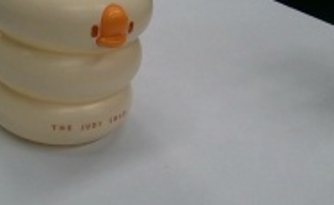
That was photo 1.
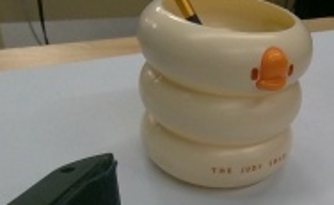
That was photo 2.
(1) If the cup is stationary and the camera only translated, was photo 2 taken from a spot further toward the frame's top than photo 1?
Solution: yes
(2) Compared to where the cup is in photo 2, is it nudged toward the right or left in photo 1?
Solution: left
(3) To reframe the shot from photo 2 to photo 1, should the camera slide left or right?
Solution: right
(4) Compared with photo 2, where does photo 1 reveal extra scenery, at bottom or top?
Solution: bottom
